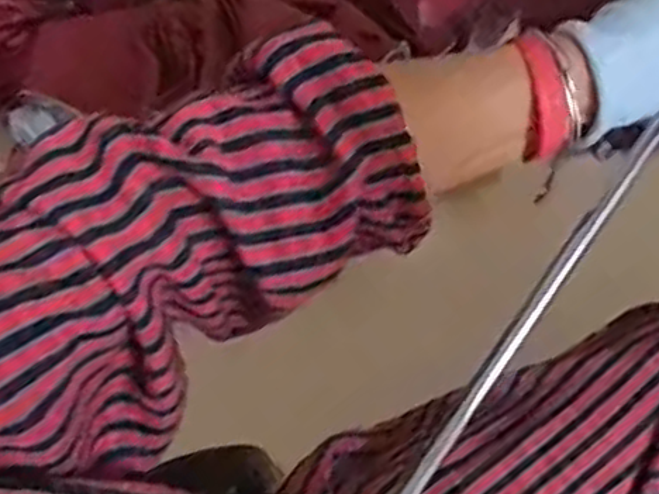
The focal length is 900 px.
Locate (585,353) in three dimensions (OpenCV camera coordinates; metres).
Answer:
(0.155, 0.064, 0.542)

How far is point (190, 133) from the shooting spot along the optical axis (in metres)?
0.341

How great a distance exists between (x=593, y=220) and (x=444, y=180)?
0.234 ft

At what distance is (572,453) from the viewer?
51.0 cm

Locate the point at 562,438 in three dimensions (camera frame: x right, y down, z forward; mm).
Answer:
(133, 108, 513)

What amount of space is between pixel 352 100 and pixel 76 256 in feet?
0.400

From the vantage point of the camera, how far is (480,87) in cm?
38.5

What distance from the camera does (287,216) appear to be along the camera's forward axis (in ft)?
1.142

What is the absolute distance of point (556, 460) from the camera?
51.0 centimetres

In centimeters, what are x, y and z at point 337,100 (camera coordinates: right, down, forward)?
(0.3, -5.8, 35.4)

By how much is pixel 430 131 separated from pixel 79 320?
0.568ft

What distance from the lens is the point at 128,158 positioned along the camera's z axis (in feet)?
1.064

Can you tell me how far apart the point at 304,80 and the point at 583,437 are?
28.2 centimetres

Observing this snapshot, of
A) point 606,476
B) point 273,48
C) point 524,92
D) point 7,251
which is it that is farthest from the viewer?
point 606,476

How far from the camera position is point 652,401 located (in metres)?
0.512

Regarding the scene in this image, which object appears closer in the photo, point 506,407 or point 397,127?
point 397,127

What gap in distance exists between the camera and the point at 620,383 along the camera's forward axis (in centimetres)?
52.0

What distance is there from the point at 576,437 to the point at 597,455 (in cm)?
1.5

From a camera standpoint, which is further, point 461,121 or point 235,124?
point 461,121

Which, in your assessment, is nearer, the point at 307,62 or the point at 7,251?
the point at 7,251

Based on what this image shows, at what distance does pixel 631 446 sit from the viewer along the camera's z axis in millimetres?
509

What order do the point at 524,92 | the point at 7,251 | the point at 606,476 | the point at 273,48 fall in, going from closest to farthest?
the point at 7,251 < the point at 273,48 < the point at 524,92 < the point at 606,476

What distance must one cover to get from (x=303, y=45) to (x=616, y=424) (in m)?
0.297
